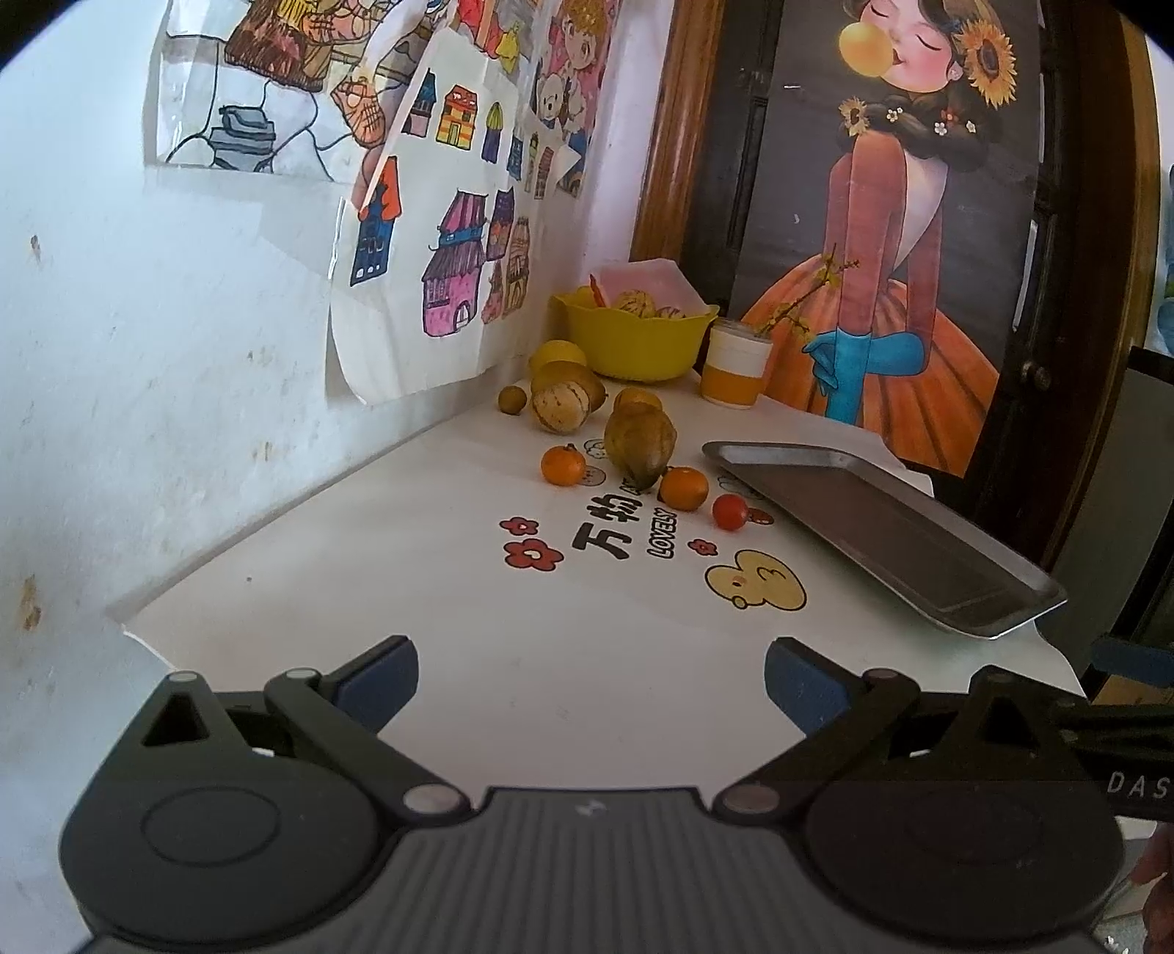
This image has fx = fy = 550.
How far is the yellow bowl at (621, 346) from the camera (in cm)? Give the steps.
Physical span: about 16.6 cm
Edge pixels: (569, 327), (699, 348)
Span in pixels = sqrt((699 - 569)^2 + (348 - 327)^2) = 132 px
Distance from the camera = focal length * physical span / span in pixels = 550 * 16.6 / 132 = 69.2 cm
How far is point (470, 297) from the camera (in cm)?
40.3
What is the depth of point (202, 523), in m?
0.206
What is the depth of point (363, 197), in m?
0.251
